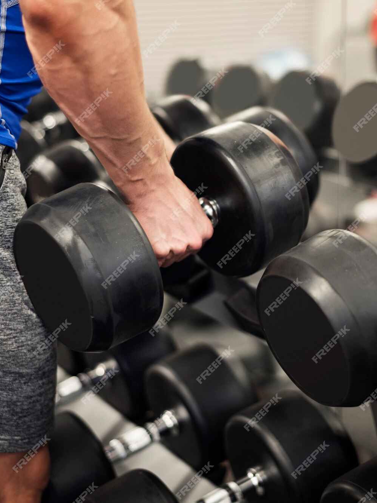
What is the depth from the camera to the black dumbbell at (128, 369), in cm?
144.6
